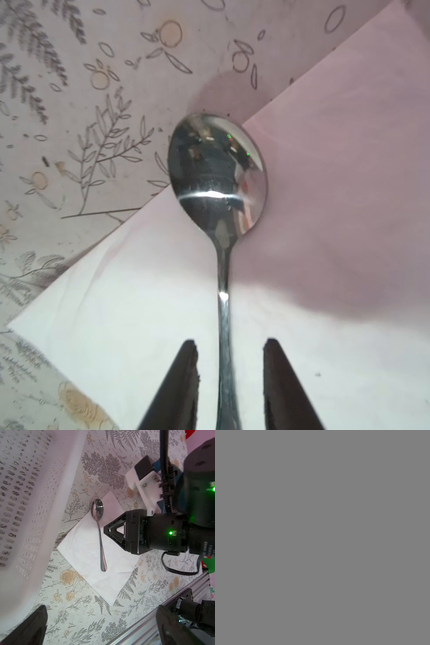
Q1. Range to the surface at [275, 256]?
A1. 11.1cm

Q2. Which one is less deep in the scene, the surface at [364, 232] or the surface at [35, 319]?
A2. the surface at [364, 232]

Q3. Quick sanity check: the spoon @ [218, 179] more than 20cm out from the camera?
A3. no

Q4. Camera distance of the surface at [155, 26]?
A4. 9.9cm

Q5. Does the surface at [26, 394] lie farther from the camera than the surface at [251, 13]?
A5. yes

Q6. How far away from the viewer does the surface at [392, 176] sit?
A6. 8.9cm

